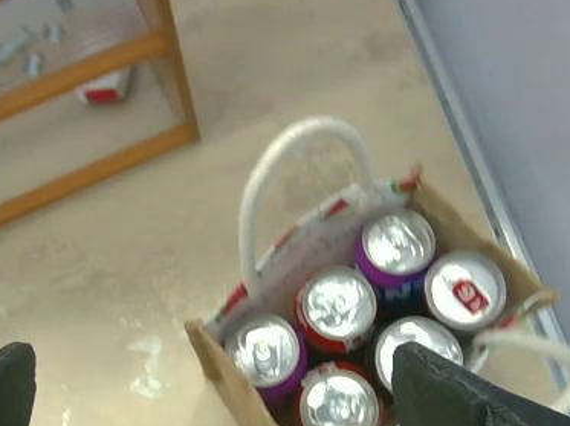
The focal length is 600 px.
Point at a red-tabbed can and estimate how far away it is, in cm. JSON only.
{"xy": [338, 406], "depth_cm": 41.7}
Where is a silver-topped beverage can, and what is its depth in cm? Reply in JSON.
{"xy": [463, 283], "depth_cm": 40.3}
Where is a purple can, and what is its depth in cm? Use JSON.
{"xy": [266, 351], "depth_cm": 44.1}
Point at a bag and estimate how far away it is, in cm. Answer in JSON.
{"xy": [321, 238], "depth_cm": 46.2}
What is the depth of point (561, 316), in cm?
56.3
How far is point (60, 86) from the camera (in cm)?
47.7
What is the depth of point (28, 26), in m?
0.507
